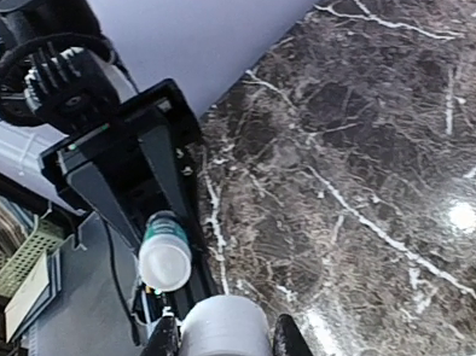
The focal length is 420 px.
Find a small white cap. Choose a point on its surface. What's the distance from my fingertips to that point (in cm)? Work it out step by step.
Where the fingertips would meet: pixel (225, 332), depth ~ 9.4 cm
Small white cap: pixel (164, 254), depth ~ 17.2 cm
Ahead = object depth - fingertip depth = 17.2 - 9.4 = 7.8 cm
Right of the fingertips ~ -2.6 cm
Down from the fingertips ~ 0.5 cm
Total distance = sqrt(ahead**2 + right**2 + down**2) = sqrt(7.8**2 + (-2.6)**2 + 0.5**2) = 8.2 cm
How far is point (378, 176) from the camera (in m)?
0.415
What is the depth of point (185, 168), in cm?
25.0
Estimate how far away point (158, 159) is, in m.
0.231
